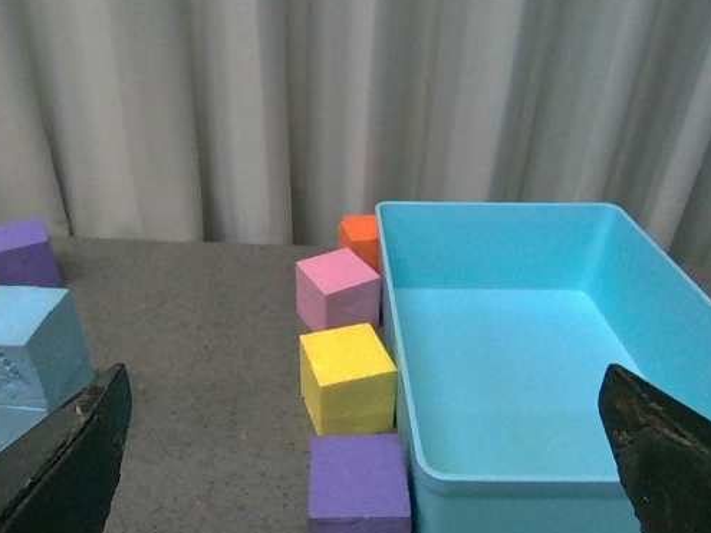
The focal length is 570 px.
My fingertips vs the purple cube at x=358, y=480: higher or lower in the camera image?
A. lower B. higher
B
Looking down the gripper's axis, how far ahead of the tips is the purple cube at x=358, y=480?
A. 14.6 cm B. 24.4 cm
A
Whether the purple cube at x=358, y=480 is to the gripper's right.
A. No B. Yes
B
